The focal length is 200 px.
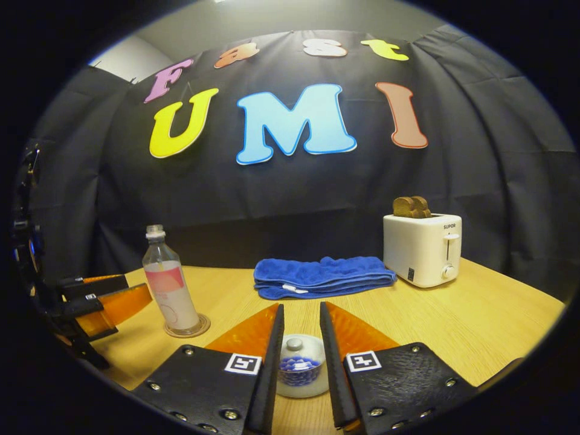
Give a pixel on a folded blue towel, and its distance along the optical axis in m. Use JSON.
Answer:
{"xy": [322, 276], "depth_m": 0.424}

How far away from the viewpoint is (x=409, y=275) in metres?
0.35

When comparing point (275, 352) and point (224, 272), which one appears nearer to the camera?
point (275, 352)

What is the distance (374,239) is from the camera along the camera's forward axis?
0.54 meters

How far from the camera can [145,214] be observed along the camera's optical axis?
2.015 feet

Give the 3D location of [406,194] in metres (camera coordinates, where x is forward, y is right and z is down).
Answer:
(0.522, 0.363, -0.085)

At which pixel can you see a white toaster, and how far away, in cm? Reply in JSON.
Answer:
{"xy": [422, 248], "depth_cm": 31.4}

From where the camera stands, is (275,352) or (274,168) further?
(274,168)

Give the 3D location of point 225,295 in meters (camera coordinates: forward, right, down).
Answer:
(0.404, -0.154, 0.206)

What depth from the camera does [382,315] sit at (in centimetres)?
26.3

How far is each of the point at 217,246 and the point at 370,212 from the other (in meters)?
0.50

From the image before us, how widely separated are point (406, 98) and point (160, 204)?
103.6cm

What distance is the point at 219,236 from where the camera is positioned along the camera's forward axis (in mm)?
596

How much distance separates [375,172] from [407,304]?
42.1cm

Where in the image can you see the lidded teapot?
[299, 373]

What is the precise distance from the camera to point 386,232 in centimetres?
48.7

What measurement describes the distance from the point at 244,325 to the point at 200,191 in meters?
0.58

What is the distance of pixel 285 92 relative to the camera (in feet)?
1.78

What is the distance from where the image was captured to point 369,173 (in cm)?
52.7

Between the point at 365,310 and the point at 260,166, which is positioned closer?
the point at 365,310
